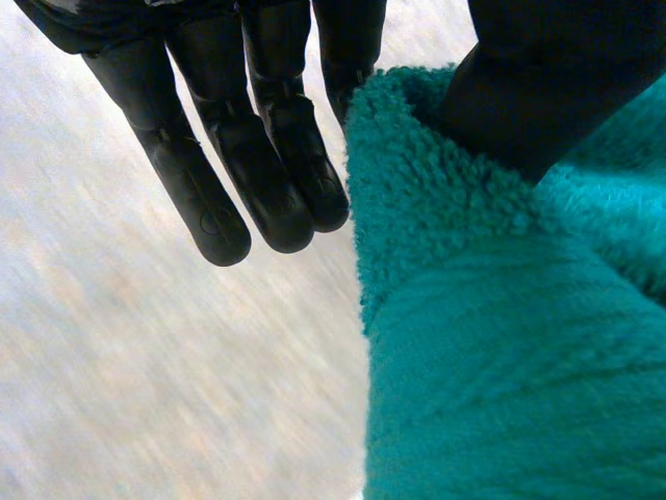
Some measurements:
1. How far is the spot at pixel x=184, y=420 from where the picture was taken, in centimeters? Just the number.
50.7
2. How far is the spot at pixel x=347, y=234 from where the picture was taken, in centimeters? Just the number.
60.1
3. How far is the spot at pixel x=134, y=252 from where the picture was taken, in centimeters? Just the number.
52.5
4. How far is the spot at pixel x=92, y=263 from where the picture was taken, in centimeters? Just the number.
51.1
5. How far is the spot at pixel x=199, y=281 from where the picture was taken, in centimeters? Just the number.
53.9
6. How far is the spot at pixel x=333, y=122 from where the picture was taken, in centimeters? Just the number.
62.6
